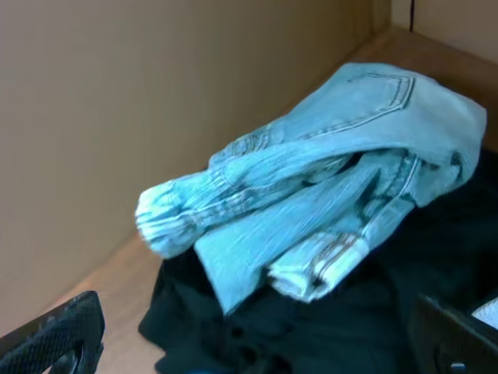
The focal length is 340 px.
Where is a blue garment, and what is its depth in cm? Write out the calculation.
Pixel: (294, 201)
Edges: (202, 263), (464, 97)
Apparent span = sqrt((464 - 202)**2 + (263 - 97)**2) = 310 px
Real span ~ 22.2 cm
Distance = focal length * real span / apparent span = 340 * 22.2 / 310 = 24.3 cm
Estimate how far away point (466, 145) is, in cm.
22.0
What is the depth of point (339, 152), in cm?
20.5
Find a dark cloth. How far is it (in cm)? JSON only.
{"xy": [467, 244], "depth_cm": 23.4}
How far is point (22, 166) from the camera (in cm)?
33.5
